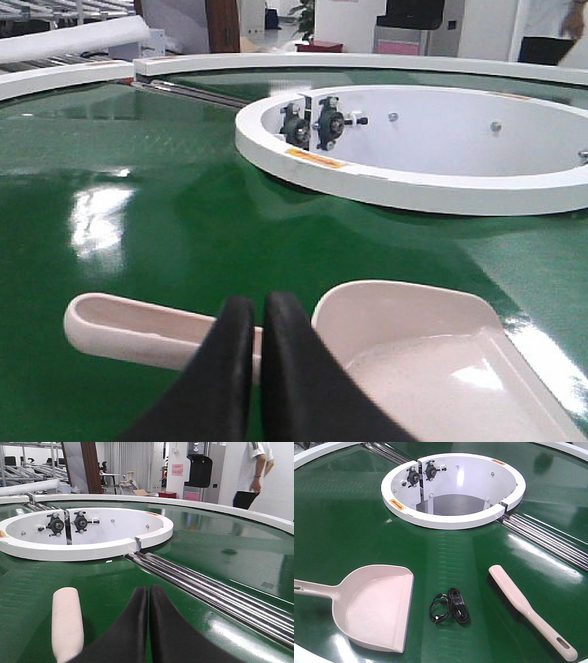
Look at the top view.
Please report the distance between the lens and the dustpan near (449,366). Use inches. 15.3 inches.
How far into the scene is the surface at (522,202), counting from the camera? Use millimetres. 626 millimetres.
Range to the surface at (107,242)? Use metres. 0.530 metres.
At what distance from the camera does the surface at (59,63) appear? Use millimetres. 1598 millimetres.
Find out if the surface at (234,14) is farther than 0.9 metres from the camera Yes.
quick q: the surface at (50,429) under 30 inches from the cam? Yes.
